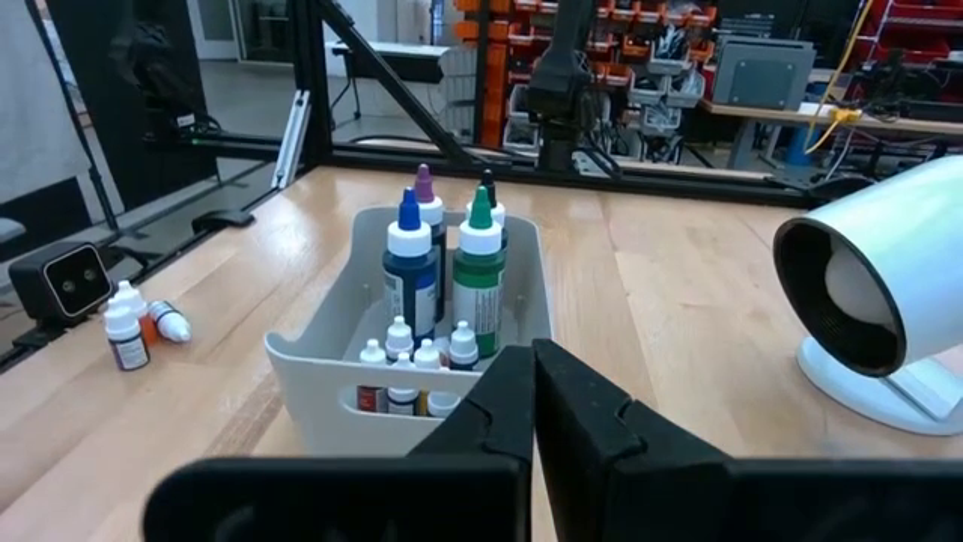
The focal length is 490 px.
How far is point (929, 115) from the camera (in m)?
2.10
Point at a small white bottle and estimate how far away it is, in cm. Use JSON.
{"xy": [122, 325], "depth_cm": 30.6}
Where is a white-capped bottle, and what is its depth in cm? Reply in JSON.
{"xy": [372, 396], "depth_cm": 23.5}
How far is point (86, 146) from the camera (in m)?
2.16
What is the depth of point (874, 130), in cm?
203.6
